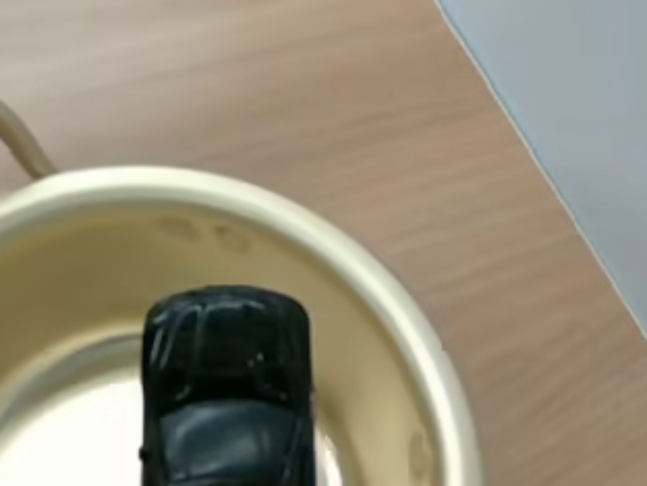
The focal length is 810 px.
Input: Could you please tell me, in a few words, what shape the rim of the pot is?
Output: Round, like a circle
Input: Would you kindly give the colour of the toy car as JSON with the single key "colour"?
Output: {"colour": "black"}
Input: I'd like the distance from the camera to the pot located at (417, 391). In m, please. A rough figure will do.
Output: 0.21 m
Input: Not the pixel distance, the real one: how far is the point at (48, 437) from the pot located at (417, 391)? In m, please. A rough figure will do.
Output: 0.12 m
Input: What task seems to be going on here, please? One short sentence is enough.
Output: A toy car seems to be being put into or taken out of a pot.
